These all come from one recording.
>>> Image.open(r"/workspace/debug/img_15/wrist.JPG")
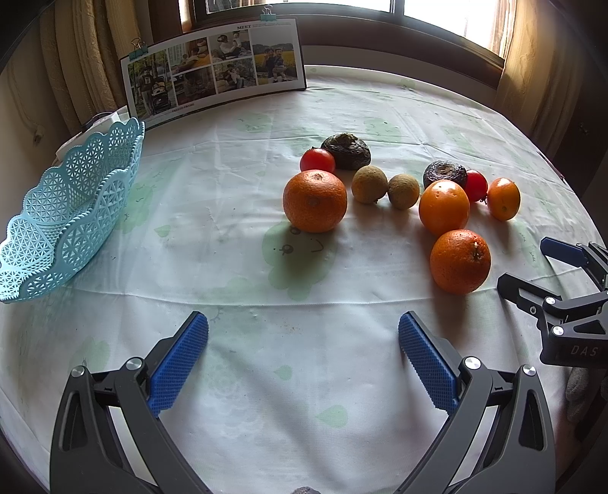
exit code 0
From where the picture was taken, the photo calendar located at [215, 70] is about 261 mm away.
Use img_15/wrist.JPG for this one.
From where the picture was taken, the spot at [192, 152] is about 211 mm away.
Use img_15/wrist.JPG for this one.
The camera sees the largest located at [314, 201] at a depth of 126 mm.
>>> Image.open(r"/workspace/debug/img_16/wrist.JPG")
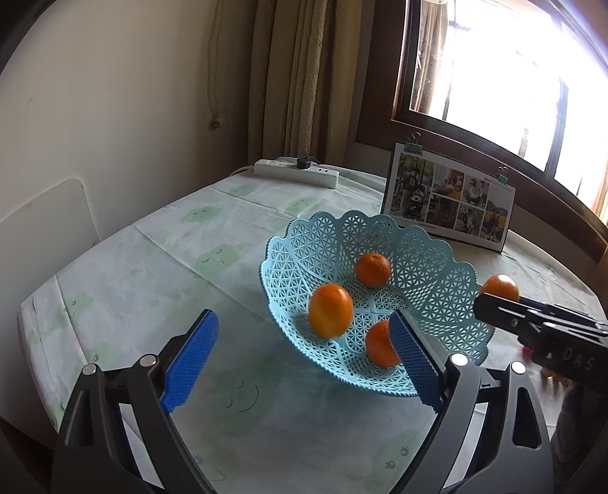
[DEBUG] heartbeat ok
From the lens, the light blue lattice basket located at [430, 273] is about 239 mm away.
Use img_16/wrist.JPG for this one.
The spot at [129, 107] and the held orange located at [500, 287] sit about 744 mm from each other.
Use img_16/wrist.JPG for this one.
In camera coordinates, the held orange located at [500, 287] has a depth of 117 mm.
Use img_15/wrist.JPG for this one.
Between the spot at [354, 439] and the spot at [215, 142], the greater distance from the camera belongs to the spot at [215, 142].
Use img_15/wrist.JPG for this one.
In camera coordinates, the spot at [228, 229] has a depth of 149 mm.
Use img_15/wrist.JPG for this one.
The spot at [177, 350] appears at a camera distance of 78 mm.
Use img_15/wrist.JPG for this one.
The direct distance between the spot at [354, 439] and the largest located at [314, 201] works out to 123 mm.
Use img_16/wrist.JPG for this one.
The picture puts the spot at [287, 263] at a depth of 219 mm.
